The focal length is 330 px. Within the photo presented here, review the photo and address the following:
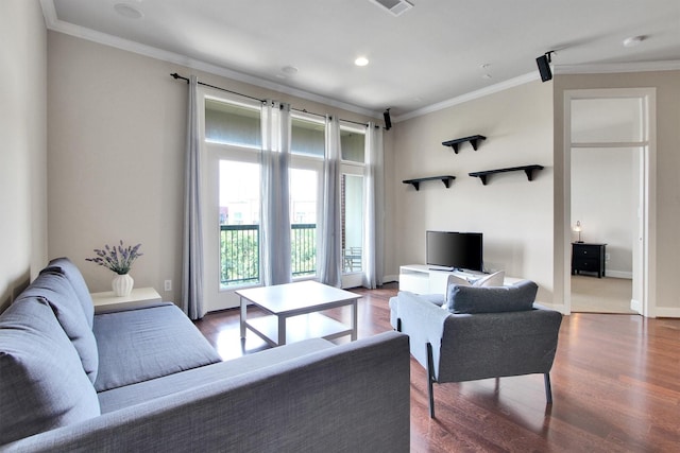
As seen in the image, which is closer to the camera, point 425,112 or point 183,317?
point 183,317

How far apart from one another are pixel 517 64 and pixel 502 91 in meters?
0.61

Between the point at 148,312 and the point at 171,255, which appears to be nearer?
the point at 148,312

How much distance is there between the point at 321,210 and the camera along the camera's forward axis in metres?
4.86

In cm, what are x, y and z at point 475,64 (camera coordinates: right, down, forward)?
(154, -185, 379)

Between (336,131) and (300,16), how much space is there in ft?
6.83

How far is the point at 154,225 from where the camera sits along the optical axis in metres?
3.53

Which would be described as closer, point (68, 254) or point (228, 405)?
point (228, 405)

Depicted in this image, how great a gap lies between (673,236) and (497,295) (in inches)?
132

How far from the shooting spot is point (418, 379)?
237 centimetres

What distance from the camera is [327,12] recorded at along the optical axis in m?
2.81

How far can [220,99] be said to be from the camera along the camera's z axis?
3969 mm

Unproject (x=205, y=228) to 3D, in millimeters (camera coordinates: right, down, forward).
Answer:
(-1570, 25, 3900)

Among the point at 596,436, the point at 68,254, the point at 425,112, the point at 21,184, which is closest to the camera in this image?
the point at 596,436

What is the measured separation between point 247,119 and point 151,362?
10.9 feet

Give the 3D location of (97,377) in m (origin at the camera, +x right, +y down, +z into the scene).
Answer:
(-1.12, 0.69, 1.53)

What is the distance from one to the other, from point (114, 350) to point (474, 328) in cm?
198

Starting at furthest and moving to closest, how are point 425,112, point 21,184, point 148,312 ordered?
point 425,112 > point 148,312 > point 21,184

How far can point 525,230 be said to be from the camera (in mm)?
4180

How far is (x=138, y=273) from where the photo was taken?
11.3ft

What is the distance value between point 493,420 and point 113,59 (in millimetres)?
4365

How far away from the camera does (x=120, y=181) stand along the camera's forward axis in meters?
3.33

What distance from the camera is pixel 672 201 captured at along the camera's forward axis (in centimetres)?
372
